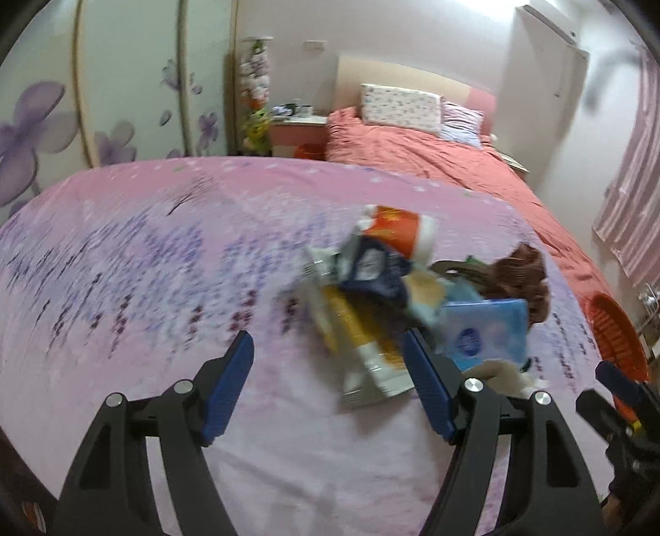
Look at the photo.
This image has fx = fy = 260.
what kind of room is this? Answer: it's a bedroom with a bed and a cloth-covered table.
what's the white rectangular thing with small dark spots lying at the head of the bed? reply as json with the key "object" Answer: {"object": "pillow"}
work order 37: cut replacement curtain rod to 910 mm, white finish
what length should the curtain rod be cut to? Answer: 910 mm
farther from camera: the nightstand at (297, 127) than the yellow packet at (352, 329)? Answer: Yes.
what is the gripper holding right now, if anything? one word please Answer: nothing
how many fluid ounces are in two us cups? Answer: there are 16 us fluid ounces in two us cups.
